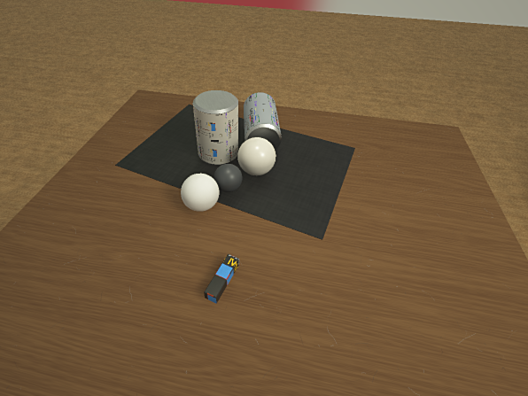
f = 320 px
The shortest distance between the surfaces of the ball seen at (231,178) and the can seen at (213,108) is 0.04 m.
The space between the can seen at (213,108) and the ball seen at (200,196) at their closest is 0.07 m.
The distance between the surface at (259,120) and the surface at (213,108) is 0.10 m.
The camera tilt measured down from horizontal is 46 degrees.
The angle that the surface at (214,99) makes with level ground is 0 degrees.
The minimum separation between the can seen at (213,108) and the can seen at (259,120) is 0.01 m.
